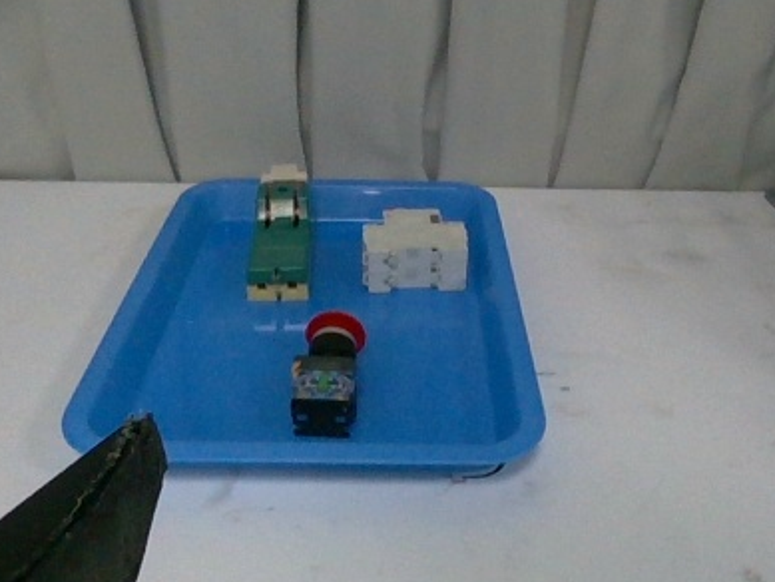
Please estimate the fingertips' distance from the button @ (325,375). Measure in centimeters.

37.2 cm, roughly.

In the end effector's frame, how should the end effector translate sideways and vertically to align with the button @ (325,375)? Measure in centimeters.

Move the gripper 5.2 cm left and 22.2 cm down.

